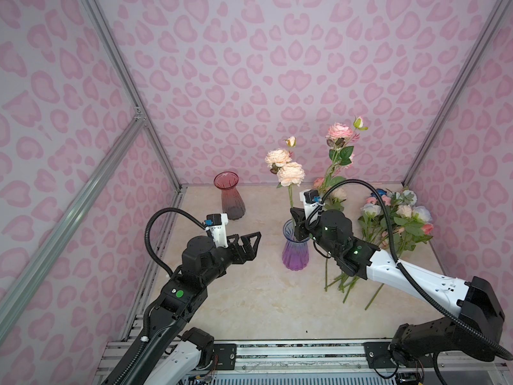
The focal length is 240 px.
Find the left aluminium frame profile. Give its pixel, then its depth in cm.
(135, 124), 89.3 cm
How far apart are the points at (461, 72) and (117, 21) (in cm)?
115.4
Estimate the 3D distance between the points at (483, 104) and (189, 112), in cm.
106.4
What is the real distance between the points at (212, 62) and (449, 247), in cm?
115.4
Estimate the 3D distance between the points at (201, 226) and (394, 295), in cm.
72.4
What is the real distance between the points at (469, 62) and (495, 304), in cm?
80.0
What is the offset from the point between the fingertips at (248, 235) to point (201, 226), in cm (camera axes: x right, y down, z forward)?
-10.4, -3.7, -11.1
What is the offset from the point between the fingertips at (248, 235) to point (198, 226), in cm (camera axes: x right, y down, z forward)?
-11.1, -3.7, -11.7
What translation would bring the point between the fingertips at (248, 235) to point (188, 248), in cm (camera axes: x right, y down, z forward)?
-10.3, 0.2, -20.0
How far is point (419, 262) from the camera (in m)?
0.972
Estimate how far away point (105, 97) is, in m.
0.785
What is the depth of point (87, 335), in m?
0.705
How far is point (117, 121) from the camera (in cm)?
83.4
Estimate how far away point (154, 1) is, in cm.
71.5
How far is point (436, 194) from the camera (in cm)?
104.6
